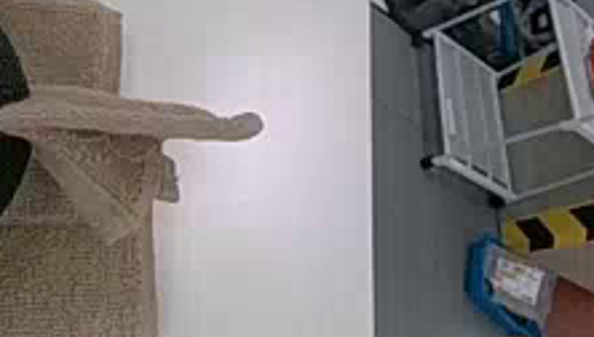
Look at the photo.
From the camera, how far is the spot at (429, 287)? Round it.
1.8 metres
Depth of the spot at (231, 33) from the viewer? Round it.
0.4 metres
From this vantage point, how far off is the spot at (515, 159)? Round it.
2.2 metres
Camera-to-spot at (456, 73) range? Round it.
2.2 metres
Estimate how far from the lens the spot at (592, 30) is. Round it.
2.0 metres
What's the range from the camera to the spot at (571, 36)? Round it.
1.9 metres
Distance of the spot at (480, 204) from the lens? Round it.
2.2 metres
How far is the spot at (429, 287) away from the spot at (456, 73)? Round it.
0.8 metres
